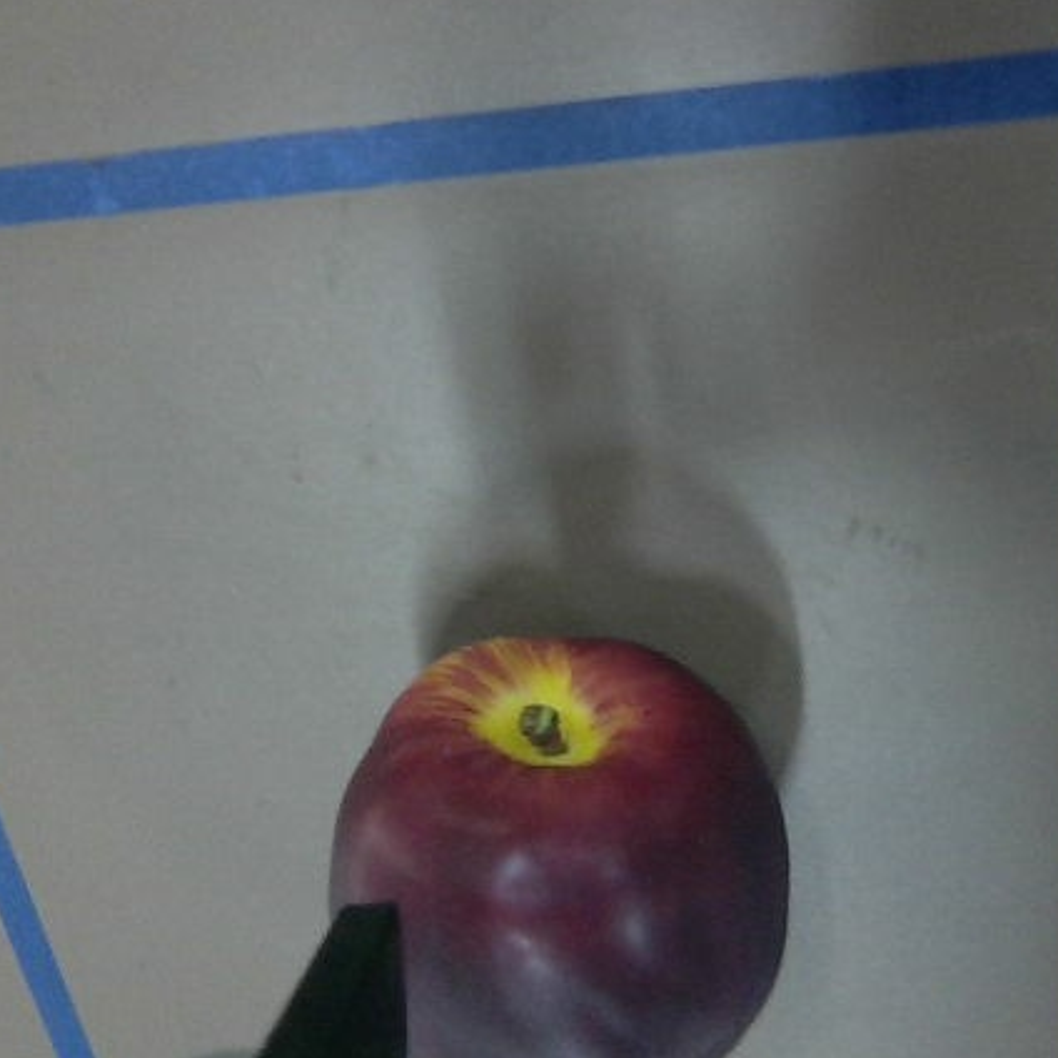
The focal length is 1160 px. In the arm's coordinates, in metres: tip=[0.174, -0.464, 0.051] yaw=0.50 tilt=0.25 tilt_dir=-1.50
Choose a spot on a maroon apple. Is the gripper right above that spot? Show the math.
Maroon apple: at (557, 867)
Going straight down, the gripper lands at: (755, 781)
Error right in the image ≈ -0.029 m
Error up in the image ≈ 0.000 m
Image right, in the arm's axes = (cos(yaw), sin(yaw)) = (cos(0.50), sin(0.50)) = (0.878, 0.479)
Image up, in the arm's axes = (-sin(yaw), cos(yaw)) = (-0.479, 0.878)
Move = error right × image right + error up × image up = -0.029 × (0.878, 0.479) + 0.000 × (-0.479, 0.878) = (-0.025, -0.014) m
New position = tip + move = (0.174, -0.464) + (-0.025, -0.014) = (0.149, -0.478) m
Length of the move = √((-0.025)² + (-0.014)²) = 0.029 m
Lined up (within 0.02 m)? 0.029 ≥ 0.02, so no
